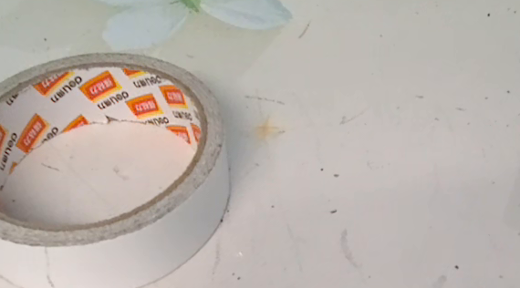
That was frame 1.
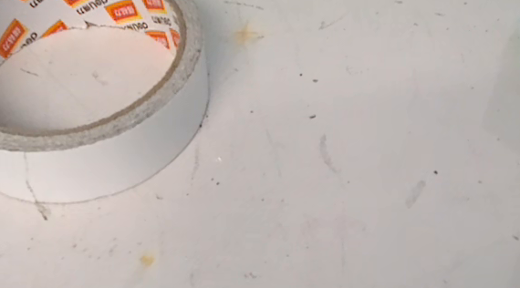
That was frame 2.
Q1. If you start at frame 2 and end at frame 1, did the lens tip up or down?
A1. Up.

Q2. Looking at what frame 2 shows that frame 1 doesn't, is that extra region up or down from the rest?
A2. Down.

